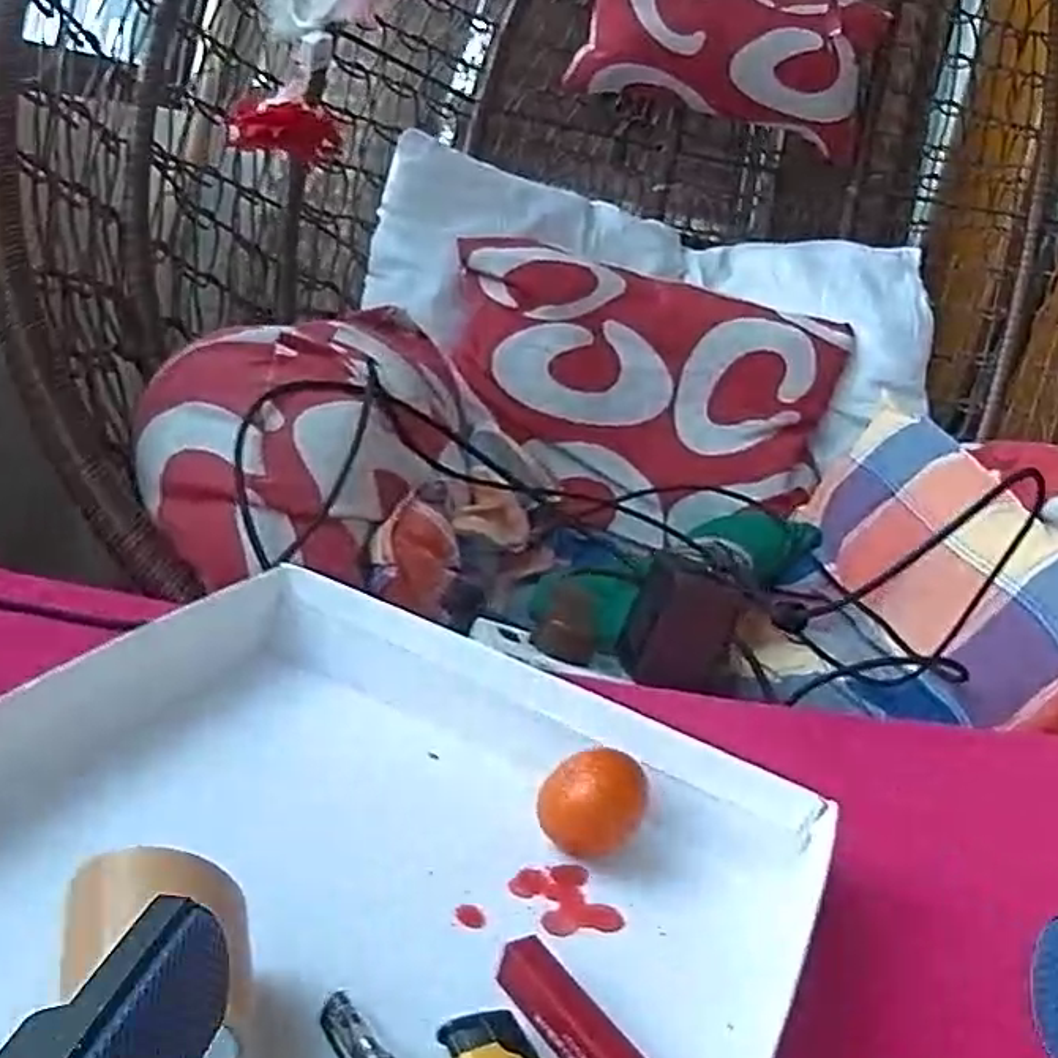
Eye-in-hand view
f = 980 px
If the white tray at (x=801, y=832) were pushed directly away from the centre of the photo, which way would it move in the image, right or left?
right

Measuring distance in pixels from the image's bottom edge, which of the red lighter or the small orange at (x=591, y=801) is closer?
the red lighter

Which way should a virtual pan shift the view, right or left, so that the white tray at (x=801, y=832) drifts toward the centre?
right

